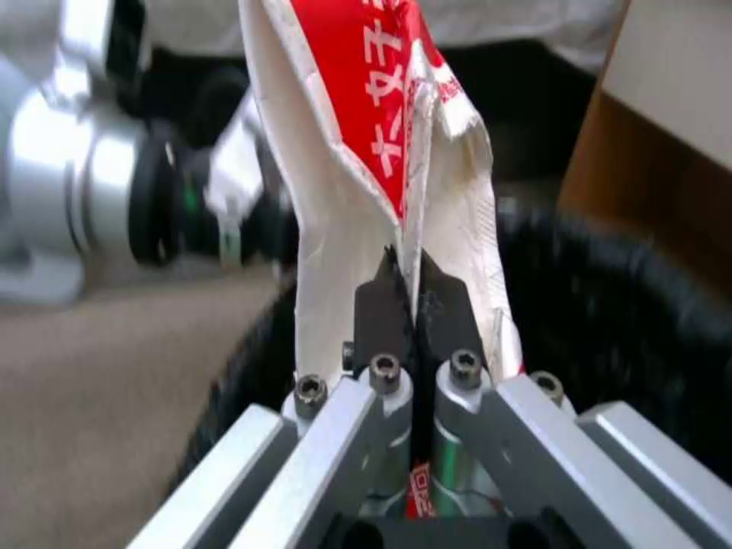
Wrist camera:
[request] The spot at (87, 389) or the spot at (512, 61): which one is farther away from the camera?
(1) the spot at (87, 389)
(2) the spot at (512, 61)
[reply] 2
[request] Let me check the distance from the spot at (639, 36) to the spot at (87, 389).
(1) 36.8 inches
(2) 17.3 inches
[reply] 1
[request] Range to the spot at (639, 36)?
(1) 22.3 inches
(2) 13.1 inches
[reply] 1
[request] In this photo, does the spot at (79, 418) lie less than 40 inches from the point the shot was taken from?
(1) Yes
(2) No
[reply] 1
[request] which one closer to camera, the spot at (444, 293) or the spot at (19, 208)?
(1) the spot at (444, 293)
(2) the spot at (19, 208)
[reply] 1
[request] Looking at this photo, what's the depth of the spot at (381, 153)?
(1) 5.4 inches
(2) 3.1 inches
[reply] 1
